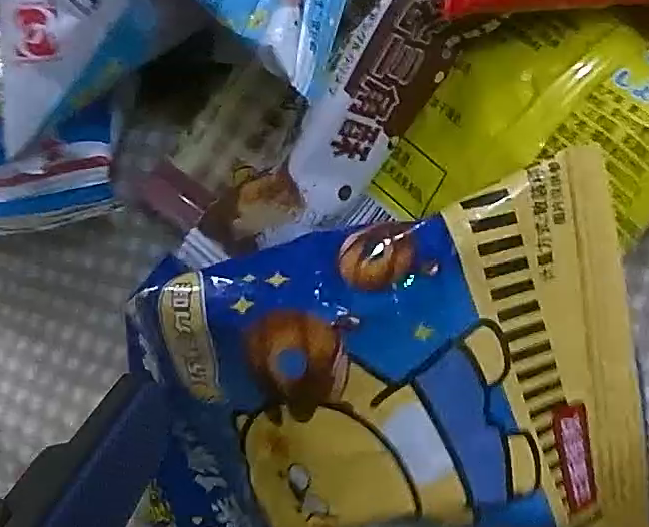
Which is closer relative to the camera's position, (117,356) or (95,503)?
(95,503)

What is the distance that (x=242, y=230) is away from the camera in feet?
0.43

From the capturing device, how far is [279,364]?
11.0 cm

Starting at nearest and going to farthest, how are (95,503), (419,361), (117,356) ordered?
(95,503) → (419,361) → (117,356)

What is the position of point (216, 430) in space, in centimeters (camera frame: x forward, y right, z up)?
(11.9, -2.2, -3.3)

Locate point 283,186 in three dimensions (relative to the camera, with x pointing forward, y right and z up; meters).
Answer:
(0.128, -0.009, 0.016)

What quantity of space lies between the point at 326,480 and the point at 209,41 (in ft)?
0.32

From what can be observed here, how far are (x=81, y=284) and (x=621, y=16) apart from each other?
140 mm

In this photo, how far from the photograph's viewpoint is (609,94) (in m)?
0.10

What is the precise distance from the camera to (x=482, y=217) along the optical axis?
9.9 cm

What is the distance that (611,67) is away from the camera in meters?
0.11

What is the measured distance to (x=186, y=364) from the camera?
0.12 m

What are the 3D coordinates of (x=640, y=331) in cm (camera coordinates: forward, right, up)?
(11.1, 6.2, -1.5)

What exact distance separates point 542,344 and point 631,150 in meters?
0.04

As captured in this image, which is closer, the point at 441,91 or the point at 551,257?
the point at 551,257

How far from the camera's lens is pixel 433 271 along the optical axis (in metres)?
0.10

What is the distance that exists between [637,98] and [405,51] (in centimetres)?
4.7

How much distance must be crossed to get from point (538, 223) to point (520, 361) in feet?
0.08

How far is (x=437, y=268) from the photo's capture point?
0.10 meters

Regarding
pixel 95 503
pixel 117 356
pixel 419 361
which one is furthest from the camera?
pixel 117 356

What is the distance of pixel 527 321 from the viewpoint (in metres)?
0.10

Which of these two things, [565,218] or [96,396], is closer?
[565,218]
